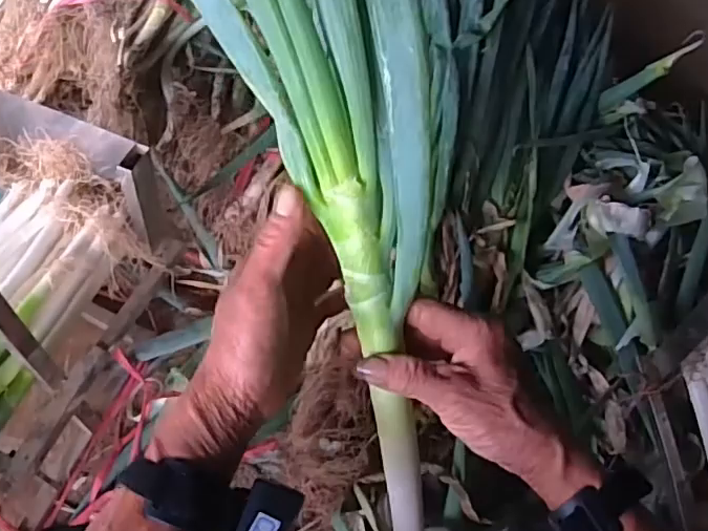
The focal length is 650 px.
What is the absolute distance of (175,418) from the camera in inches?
13.65

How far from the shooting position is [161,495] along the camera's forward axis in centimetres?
31.9

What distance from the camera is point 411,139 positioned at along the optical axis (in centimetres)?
33.8

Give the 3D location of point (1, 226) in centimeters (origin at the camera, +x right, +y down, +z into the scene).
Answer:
(-46.1, -5.5, 75.6)

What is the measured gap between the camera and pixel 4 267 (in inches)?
27.39

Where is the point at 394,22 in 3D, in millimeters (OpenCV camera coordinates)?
(23, -124, 313)

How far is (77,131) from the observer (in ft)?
2.553

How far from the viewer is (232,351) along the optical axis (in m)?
0.349

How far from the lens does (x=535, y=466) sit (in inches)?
13.69

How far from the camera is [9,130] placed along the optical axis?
804 millimetres

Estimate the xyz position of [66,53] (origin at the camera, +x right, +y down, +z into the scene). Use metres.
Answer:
(-0.529, -0.408, 1.078)

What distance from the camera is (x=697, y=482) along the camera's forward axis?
754 millimetres
